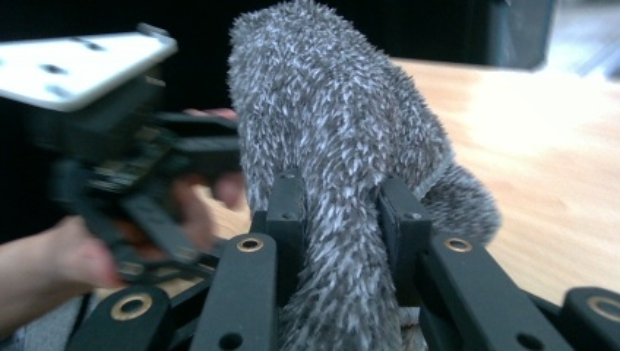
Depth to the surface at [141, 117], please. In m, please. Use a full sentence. Seen from the camera, the surface at [141, 117] lies at a depth of 0.163 meters.
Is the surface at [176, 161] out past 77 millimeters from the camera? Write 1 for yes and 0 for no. 1
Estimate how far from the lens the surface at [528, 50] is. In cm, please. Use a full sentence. The surface at [528, 50] is at a depth of 160.4 centimeters.
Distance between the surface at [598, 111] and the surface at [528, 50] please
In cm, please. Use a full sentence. The direct distance between the surface at [598, 111] and the surface at [528, 50] works out to 159.8 centimeters.
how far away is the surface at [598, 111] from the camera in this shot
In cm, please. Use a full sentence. The distance between the lens and the surface at [598, 111] is 34.3 centimeters.
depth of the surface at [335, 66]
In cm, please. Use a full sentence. The distance between the lens and the surface at [335, 66] is 10.2 centimeters.
